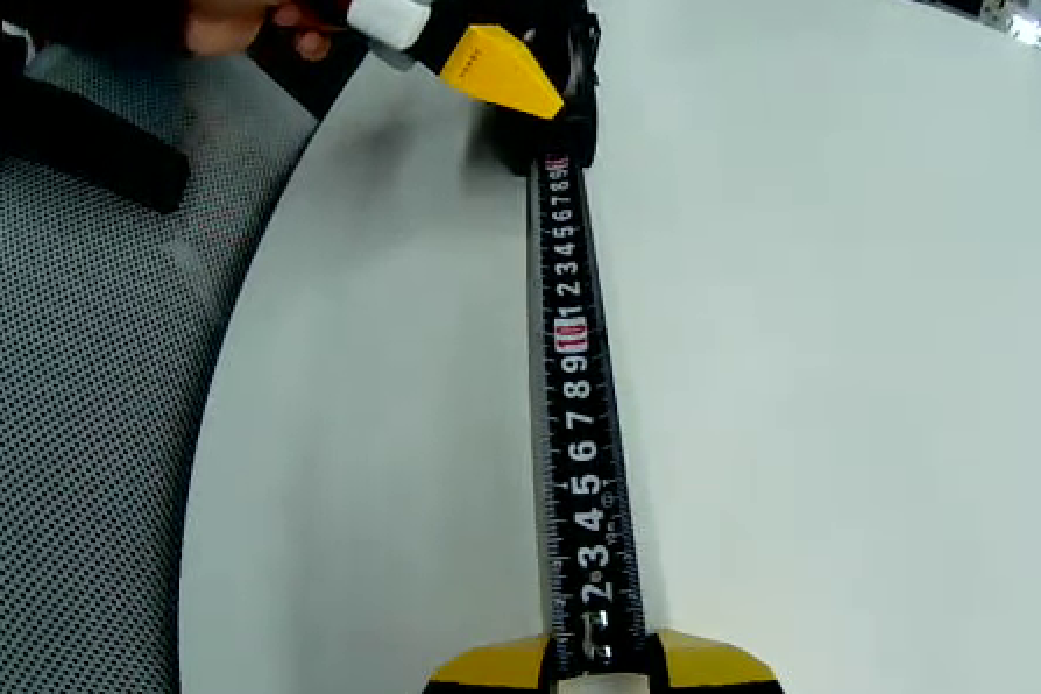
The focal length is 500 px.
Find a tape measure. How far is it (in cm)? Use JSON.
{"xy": [588, 548], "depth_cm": 12.4}
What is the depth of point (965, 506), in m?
0.133
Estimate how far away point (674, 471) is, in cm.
14.9
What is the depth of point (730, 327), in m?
0.170
